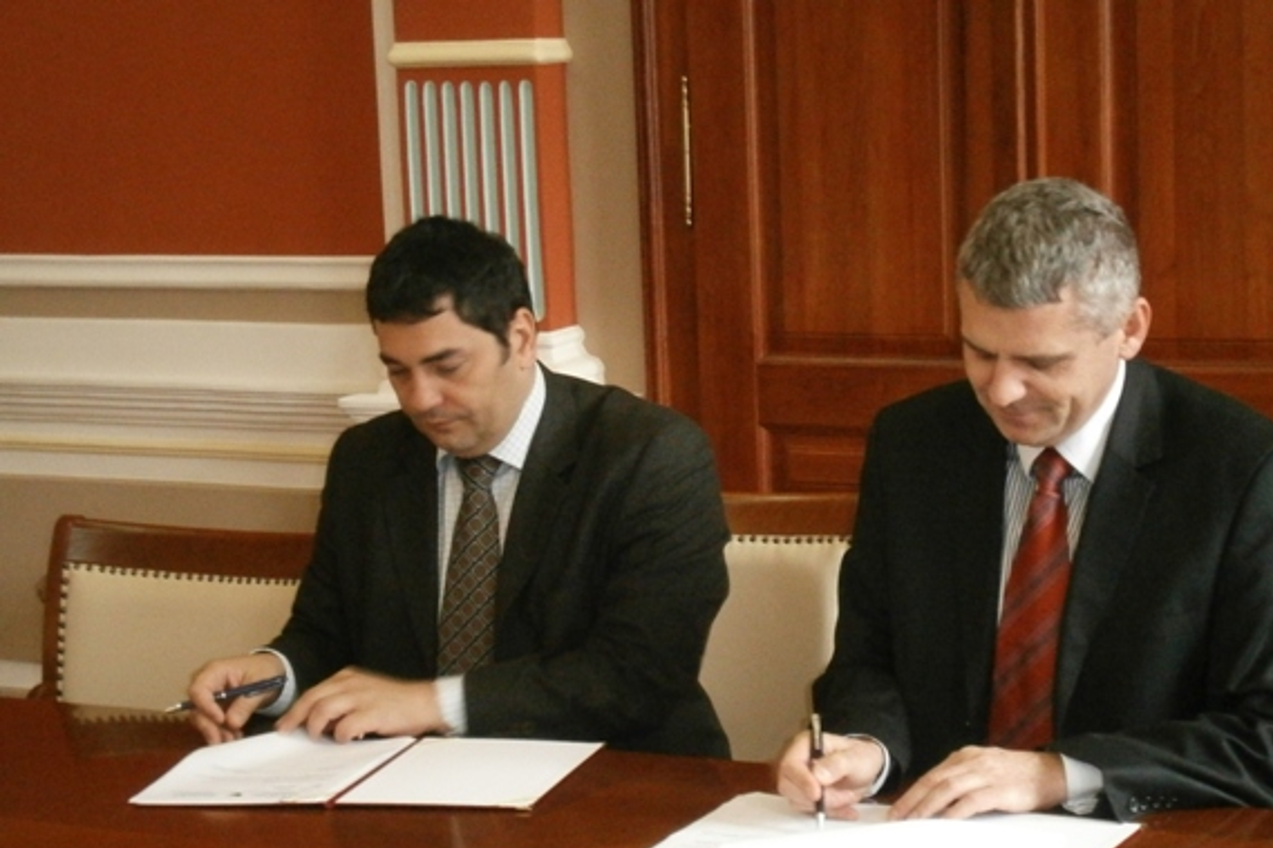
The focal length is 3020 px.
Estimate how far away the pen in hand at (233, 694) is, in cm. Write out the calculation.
Edges: (167, 708), (284, 685)
Physical size across the view ≈ 13.2 cm
Size in pixels = sqrt((284 - 167)^2 + (708 - 685)^2) = 119 px
Distance = focal length * physical size / size in pixels = 3020 * 13.2 / 119 = 335.0 cm
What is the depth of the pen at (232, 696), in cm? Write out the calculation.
Edges: (164, 710), (284, 685)
Physical size across the view ≈ 13.6 cm
Size in pixels = sqrt((284 - 164)^2 + (710 - 685)^2) = 123 px
Distance = focal length * physical size / size in pixels = 3020 * 13.6 / 123 = 333.9 cm
